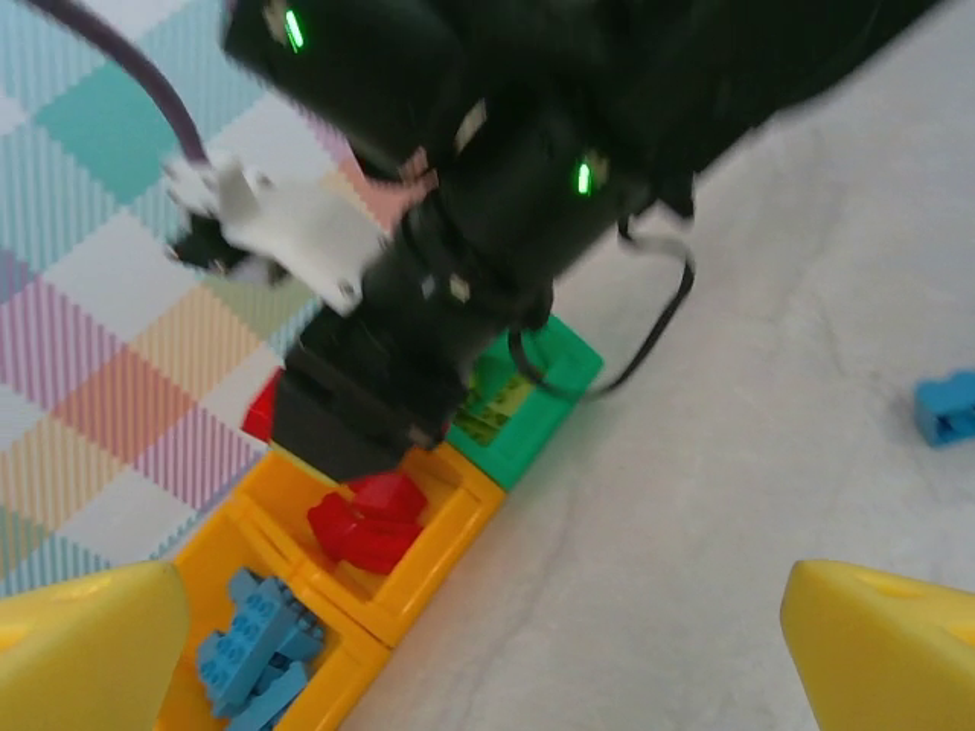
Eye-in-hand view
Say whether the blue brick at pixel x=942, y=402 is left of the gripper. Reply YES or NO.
NO
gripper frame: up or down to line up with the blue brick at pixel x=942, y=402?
down
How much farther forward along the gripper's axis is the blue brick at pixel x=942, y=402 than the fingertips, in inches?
7.6 in
